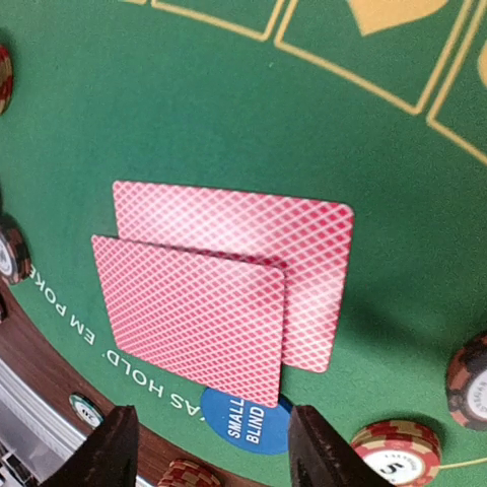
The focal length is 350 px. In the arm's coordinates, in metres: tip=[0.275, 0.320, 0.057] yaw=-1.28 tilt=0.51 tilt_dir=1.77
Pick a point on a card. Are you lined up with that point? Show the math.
Card: at (201, 317)
Spot straight below the gripper: (258, 360)
Offset right in the picture: about -0.023 m
Offset up in the picture: about 0.013 m
Picture right, in the arm's axes = (cos(yaw), sin(yaw)) = (cos(-1.28), sin(-1.28)) = (0.287, -0.958)
Picture up, in the arm's axes = (-sin(yaw), cos(yaw)) = (0.958, 0.287)
Move = offset right * picture right + offset up * picture up = -0.023 * (0.287, -0.958) + 0.013 * (0.958, 0.287) = (0.006, 0.026) m
Goal = tip + move = (0.275, 0.320) + (0.006, 0.026) = (0.281, 0.346) m
Length of the move = sqrt(0.006^2 + 0.026^2) = 0.027 m
Lined up (within 0.02 m)? 0.027 >= 0.02, so no
